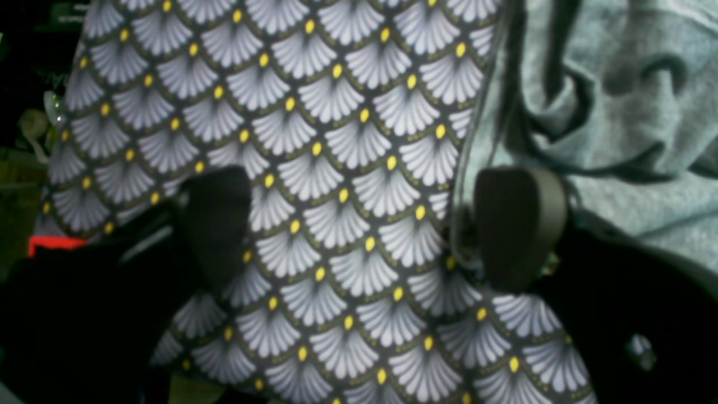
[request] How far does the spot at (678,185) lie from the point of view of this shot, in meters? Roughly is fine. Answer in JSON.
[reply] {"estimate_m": 0.12}
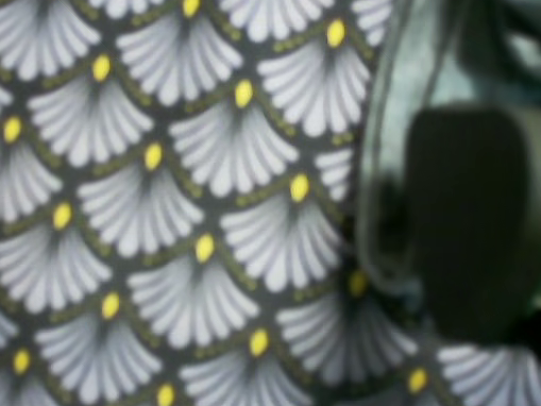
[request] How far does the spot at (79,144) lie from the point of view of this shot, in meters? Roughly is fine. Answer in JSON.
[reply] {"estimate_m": 0.14}
